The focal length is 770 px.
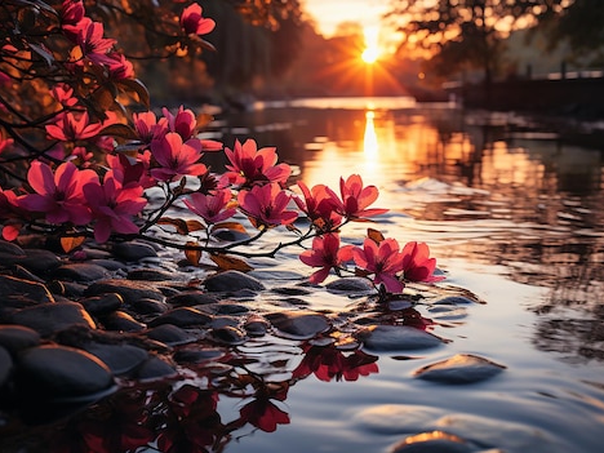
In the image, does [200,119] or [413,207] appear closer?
[200,119]

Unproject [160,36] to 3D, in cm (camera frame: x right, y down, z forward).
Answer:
(-65, -87, 355)

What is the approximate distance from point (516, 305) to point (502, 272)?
2.04 ft

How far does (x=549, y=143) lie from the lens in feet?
44.6

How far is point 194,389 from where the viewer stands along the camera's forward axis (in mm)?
2242

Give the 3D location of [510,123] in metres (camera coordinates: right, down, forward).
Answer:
(6.20, -3.07, 22.54)

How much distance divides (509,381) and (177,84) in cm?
4189

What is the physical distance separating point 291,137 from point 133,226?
13467 mm

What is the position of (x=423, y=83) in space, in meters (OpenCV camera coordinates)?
(6.97, -8.19, 43.49)

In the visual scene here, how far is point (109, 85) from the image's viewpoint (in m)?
2.73

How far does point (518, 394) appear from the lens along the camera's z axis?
2.17 metres

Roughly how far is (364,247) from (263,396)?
795mm

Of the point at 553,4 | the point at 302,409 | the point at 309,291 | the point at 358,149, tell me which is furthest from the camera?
the point at 553,4

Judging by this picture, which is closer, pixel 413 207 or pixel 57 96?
pixel 57 96

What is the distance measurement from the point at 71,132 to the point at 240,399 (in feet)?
4.98

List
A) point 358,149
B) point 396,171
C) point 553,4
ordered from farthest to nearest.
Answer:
point 553,4 → point 358,149 → point 396,171

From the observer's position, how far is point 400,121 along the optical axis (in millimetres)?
24668

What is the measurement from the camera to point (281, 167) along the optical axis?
9.21 ft

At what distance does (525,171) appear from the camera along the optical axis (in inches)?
357

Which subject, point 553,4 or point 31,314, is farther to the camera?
point 553,4

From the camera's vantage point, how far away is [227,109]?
35112 mm

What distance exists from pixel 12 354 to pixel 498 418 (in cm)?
134

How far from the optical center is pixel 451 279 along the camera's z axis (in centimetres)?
362
